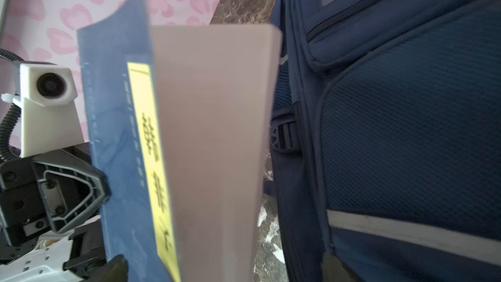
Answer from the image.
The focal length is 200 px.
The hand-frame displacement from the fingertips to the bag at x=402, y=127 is 10.2 cm right, 4.2 cm up and 3.9 cm forward.
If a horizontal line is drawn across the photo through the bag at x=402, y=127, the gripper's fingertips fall below it.
